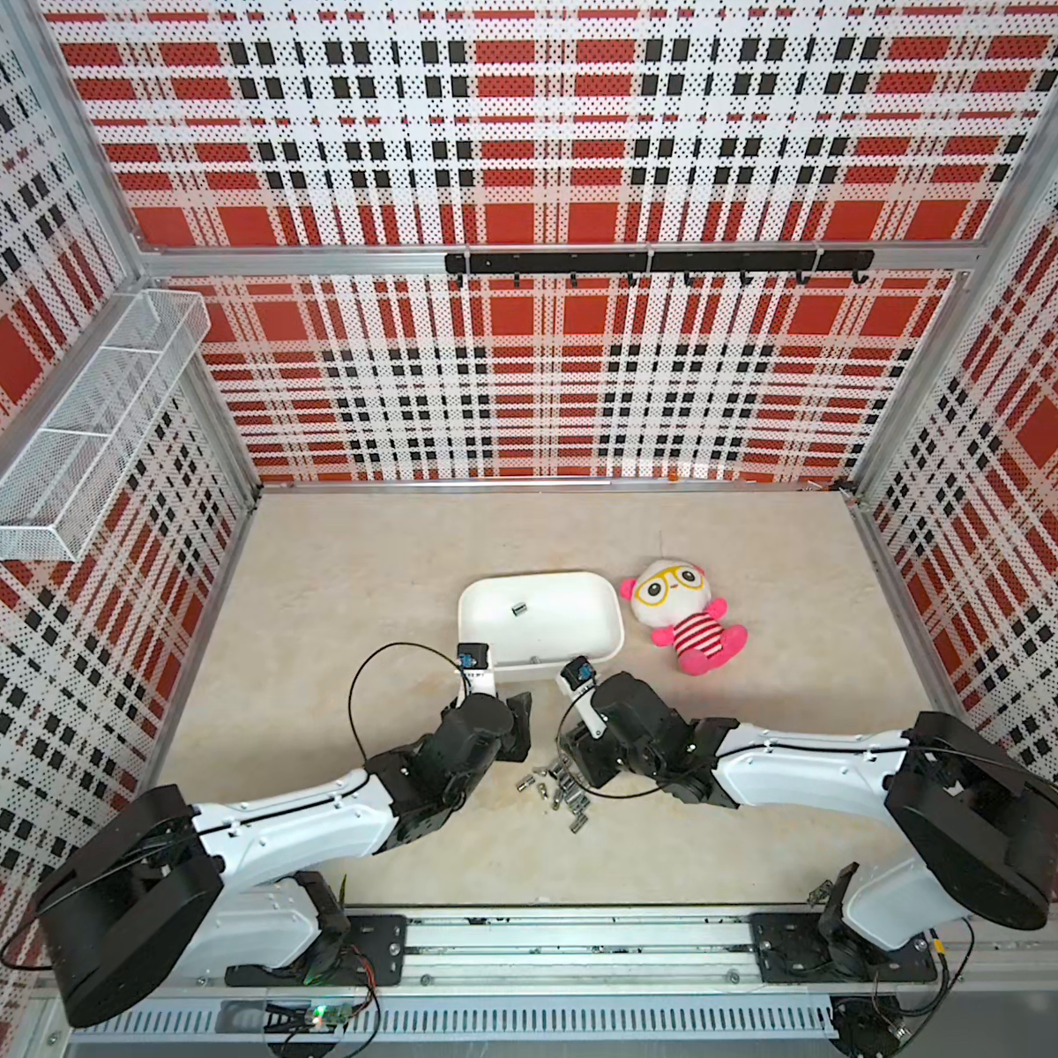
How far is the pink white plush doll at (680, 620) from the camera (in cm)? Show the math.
Real size ~ 11.5 cm
Edges: (651, 642), (710, 599)
Size in the image = sqrt((710 - 651)**2 + (642 - 599)**2) = 73 px
Focal length ~ 650 px
Distance = focal length * real size / size in the image = 650 * 11.5 / 73 = 102.4 cm
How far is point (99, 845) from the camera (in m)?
0.45
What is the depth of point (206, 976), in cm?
73.0
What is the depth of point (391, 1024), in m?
0.71
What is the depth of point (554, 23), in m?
0.72
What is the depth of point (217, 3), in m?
0.71
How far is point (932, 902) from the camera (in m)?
0.53
